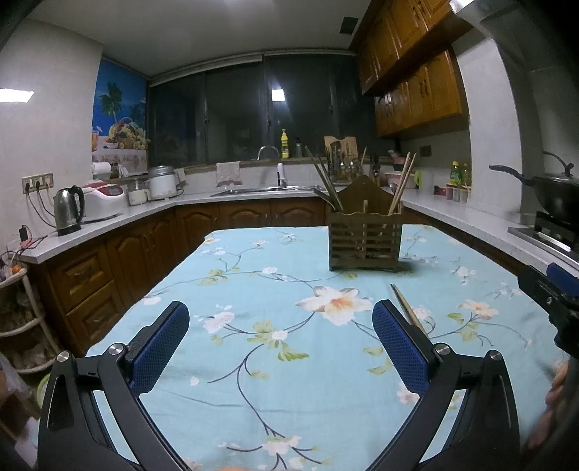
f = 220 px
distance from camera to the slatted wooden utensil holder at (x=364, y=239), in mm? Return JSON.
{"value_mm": 401}

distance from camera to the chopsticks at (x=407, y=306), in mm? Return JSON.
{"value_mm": 285}

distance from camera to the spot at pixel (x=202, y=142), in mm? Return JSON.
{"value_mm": 2040}

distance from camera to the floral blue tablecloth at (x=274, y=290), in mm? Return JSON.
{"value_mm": 372}

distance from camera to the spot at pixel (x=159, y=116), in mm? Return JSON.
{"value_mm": 1959}

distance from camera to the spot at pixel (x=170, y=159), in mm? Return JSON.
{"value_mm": 2084}

